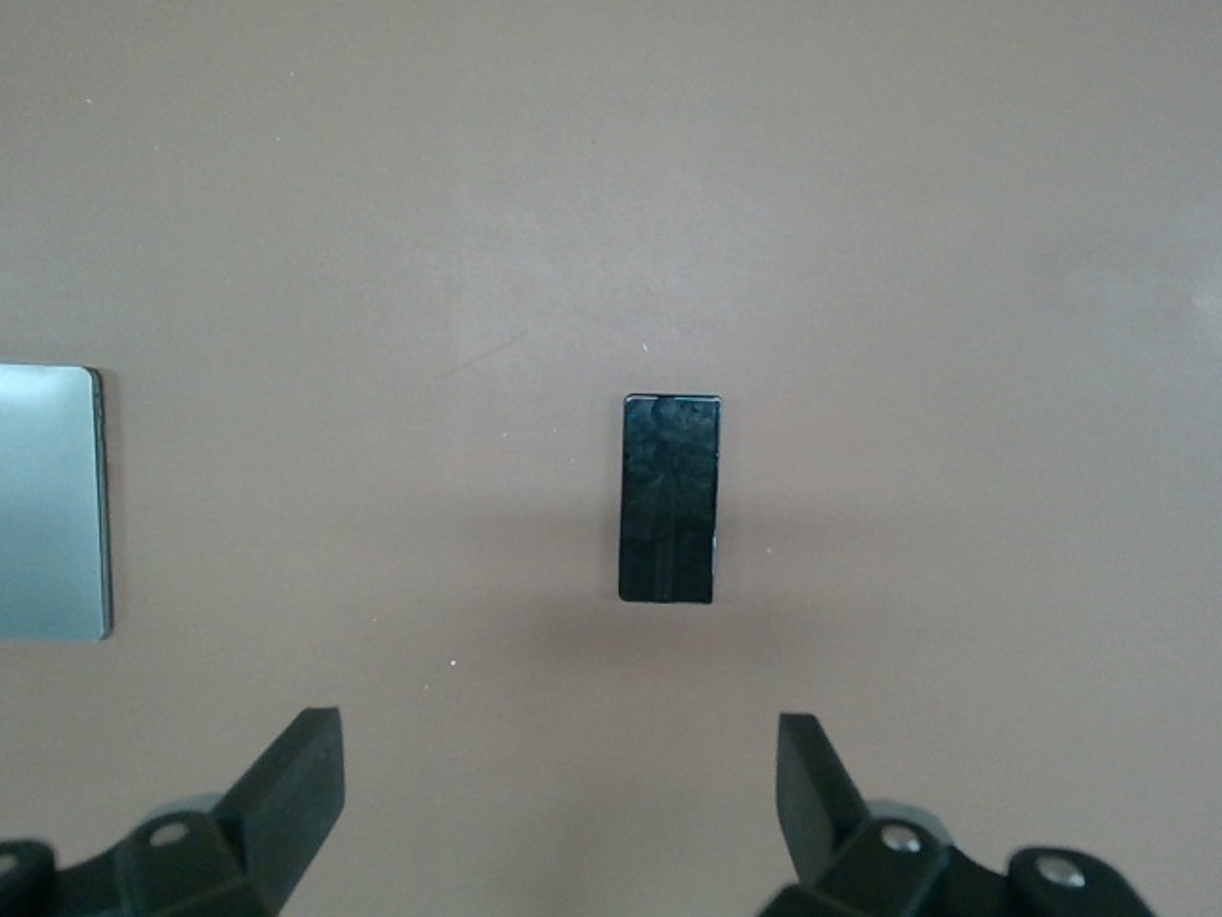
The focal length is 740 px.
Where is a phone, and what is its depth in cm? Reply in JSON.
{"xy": [673, 430], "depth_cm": 54.7}
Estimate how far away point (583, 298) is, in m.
0.54
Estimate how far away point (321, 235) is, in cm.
54.1
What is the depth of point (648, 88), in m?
0.53
